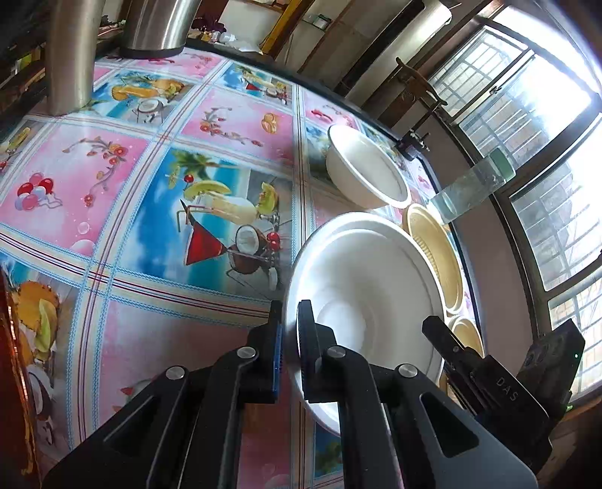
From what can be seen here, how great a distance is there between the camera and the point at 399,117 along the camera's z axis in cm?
128.6

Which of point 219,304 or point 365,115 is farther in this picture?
point 365,115

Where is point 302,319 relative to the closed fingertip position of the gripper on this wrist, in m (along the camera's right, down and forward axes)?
(0.006, -0.001, -0.028)

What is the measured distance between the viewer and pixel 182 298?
0.135 m

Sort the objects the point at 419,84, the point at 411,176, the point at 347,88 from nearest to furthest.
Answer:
the point at 411,176 < the point at 419,84 < the point at 347,88

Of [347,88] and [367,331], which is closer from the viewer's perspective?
[367,331]

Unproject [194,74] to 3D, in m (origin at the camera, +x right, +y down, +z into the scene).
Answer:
(-0.142, -0.258, 0.256)

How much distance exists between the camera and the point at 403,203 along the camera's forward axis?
9.39 inches

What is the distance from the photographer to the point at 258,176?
0.214 metres

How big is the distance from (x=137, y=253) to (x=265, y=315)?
0.099m

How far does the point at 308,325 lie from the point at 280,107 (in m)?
0.319

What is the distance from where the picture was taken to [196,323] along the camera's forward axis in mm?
133

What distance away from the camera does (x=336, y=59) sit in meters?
1.546

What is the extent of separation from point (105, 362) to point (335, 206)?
249mm

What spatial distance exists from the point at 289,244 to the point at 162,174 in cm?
12.3

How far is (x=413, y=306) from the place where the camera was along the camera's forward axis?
18.2cm

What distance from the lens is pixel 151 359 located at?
0.356ft

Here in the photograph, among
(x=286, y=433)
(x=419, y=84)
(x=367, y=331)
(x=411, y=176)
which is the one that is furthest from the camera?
(x=419, y=84)

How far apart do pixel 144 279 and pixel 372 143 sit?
315mm

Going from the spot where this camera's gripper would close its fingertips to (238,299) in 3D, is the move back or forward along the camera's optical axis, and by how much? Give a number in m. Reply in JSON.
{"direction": "forward", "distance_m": 0.023}

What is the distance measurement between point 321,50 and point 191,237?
2172mm

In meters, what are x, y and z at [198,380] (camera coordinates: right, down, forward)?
(-0.031, 0.046, 0.066)

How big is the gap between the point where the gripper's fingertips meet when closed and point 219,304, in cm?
4.8

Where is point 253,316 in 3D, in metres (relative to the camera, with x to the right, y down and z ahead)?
(-0.025, 0.048, 0.153)

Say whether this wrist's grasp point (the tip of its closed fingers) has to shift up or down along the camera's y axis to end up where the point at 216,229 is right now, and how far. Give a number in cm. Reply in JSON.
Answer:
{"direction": "up", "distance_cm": 4.8}

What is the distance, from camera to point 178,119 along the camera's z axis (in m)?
0.201

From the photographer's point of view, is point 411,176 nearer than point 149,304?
No
